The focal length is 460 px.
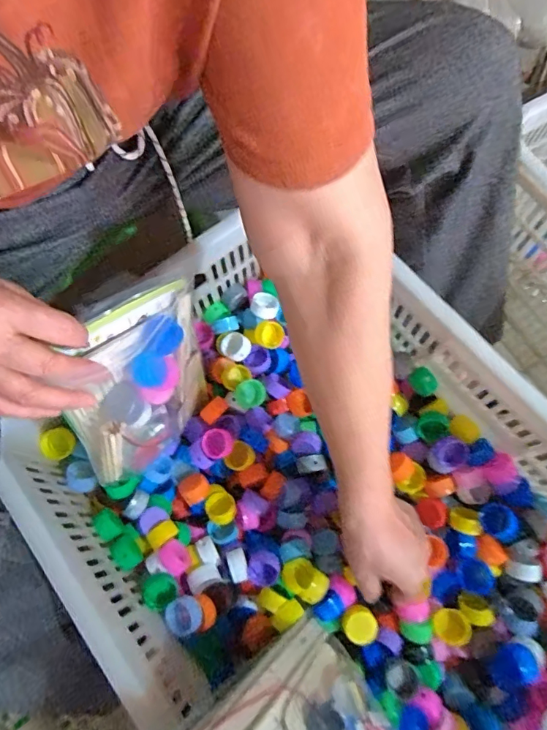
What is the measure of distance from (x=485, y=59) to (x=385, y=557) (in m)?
0.41

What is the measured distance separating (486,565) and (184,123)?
51.6 centimetres

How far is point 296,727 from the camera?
0.36 metres

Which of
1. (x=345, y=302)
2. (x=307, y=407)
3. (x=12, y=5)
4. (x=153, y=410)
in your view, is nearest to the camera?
(x=12, y=5)

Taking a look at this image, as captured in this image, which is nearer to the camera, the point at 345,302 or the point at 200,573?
the point at 345,302

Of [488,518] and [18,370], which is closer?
[18,370]

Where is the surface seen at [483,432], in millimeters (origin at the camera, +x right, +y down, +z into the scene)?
(227, 73, 502)

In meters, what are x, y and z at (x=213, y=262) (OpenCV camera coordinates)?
(-0.064, -0.110, 0.501)

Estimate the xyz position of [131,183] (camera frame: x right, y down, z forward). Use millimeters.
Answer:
(-122, -156, 398)

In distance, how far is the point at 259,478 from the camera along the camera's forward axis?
521 millimetres

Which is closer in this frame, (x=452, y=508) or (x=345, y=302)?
(x=345, y=302)

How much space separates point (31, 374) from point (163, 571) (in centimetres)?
26.5

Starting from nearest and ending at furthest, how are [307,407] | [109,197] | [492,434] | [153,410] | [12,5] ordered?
[12,5] < [109,197] < [153,410] < [492,434] < [307,407]

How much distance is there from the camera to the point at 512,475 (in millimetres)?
489

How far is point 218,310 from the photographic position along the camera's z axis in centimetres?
57.4

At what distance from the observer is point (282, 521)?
51.4 cm

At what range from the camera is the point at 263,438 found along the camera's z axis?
20.91 inches

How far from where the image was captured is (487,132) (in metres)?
0.39

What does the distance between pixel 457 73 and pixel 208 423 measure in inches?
15.95

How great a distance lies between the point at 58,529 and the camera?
40.2cm

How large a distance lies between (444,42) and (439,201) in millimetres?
125

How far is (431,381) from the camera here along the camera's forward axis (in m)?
0.51

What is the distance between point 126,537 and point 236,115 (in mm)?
420
